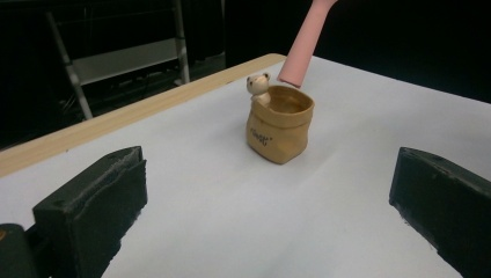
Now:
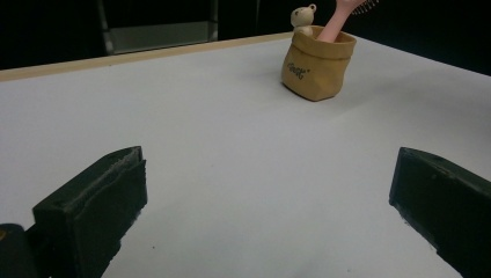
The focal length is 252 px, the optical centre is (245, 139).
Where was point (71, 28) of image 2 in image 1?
[29, 69]
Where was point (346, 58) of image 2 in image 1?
[307, 122]
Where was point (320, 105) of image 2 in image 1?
[287, 167]
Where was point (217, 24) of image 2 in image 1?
[184, 41]
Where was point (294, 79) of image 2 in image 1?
[259, 144]
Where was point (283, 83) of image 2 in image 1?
[249, 144]
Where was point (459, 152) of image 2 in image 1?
hidden
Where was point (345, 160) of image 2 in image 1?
[315, 242]
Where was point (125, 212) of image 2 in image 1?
on the gripper
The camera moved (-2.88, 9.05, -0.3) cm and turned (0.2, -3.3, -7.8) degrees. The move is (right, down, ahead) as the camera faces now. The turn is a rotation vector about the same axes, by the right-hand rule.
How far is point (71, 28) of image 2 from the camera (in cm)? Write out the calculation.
Same point in image 1: (29, 69)
Lens distortion: small
With the camera's turn undone = (29, 69) rotated by (-0.2, 3.3, 7.8) degrees = (64, 47)
Parallax in y = 47 - 28 = 19 px
Pixels from centre = 47 - 139 = -92 px
Depth = (focal length * move down - pixels from centre * move ahead) / parallax = (252 * 9.05 - (-92) * (-0.3)) / 19 = (2280.6 - 27.6) / 19 = 2253 / 19 = 118.6 cm
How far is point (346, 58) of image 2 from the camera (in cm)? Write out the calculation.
Same point in image 1: (307, 122)
Lens distortion: small
With the camera's turn undone = (307, 122) rotated by (-0.2, 3.3, 7.8) degrees = (324, 132)
Parallax in y = 132 - 58 = 74 px
Pixels from centre = 132 - 139 = -7 px
Depth = (focal length * move down - pixels from centre * move ahead) / parallax = (252 * 9.05 - (-7) * (-0.3)) / 74 = (2280.6 - 2.1) / 74 = 2278.5 / 74 = 30.8 cm
